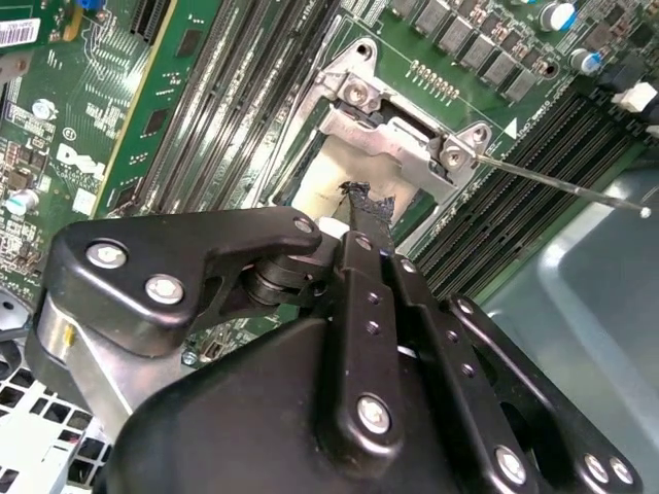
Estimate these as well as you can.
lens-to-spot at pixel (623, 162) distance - 0.166 m
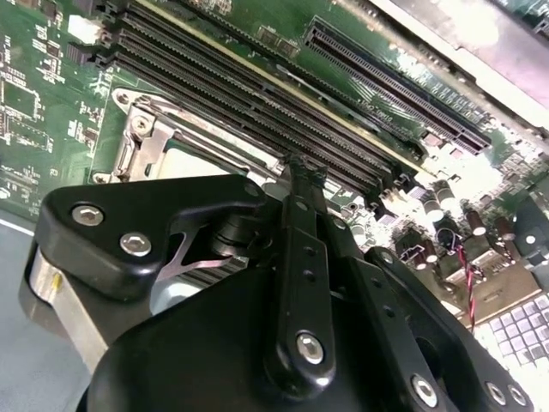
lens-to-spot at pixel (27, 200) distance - 0.207 m
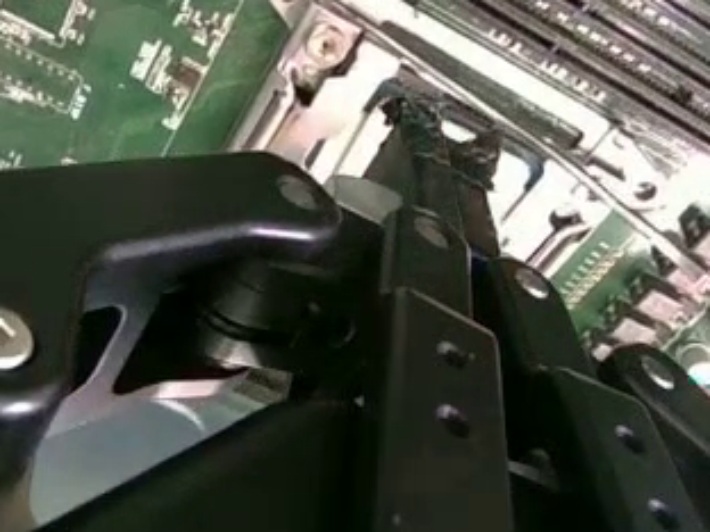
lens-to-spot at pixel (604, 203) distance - 0.209 m
